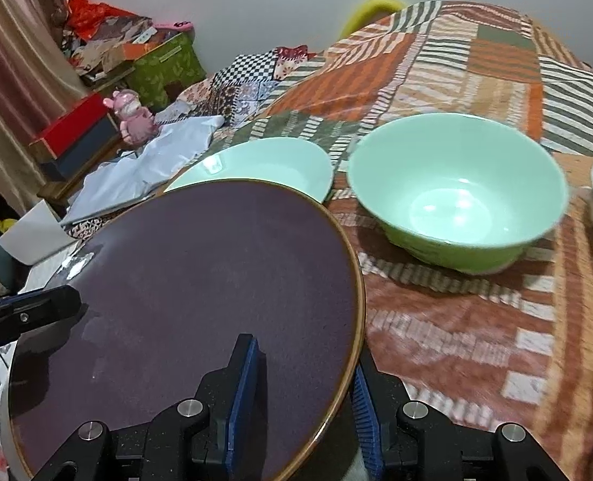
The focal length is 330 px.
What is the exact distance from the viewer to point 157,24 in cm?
146.0

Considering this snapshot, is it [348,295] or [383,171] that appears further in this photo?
[383,171]

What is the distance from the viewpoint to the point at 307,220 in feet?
0.49

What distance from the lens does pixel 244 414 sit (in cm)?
7.8

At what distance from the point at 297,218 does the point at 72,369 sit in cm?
14.1

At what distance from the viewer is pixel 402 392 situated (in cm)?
8.0

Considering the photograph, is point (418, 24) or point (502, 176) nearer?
point (502, 176)

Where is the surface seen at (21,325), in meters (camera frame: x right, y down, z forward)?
(-0.143, 0.040, 0.124)

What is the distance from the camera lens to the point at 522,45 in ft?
1.30

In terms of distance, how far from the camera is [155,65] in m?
1.30

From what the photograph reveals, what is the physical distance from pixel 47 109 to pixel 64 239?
115.5cm

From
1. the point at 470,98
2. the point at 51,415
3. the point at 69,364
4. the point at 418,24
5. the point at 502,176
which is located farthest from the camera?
the point at 418,24

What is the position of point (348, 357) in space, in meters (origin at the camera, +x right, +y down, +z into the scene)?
(0.016, 0.037, 0.100)

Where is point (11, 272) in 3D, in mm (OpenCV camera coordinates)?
(-876, 75, 740)

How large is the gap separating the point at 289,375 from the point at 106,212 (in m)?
0.70

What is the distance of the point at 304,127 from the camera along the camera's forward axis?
390 mm

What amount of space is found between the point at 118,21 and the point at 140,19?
0.15 metres

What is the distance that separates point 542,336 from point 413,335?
7.0 cm

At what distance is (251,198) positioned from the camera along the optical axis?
17.2cm

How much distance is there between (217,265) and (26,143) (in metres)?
1.65

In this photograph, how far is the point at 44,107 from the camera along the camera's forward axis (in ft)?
3.94

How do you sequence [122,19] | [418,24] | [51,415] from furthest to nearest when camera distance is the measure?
[122,19] → [418,24] → [51,415]
